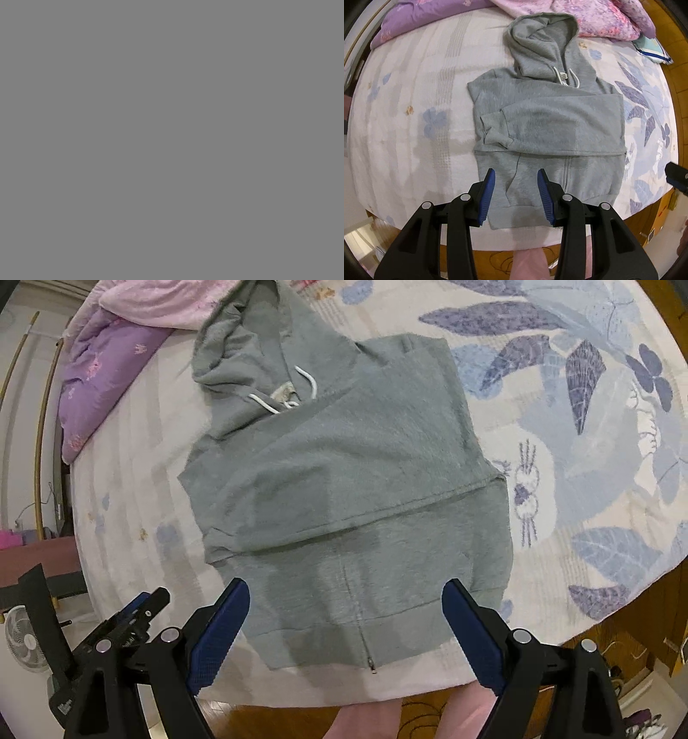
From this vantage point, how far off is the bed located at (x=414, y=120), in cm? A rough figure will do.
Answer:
30 cm
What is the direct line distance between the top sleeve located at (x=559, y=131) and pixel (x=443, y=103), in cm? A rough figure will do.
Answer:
31 cm
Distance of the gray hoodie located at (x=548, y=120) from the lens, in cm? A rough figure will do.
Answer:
31 cm
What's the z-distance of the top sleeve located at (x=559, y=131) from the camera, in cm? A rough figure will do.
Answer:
32 cm
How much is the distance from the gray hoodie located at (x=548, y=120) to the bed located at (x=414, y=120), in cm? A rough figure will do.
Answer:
37 cm
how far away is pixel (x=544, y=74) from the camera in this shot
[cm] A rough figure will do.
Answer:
30 cm
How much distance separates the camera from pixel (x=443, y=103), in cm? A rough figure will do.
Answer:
31 cm
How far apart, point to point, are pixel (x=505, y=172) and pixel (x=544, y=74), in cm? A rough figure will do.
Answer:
25 cm
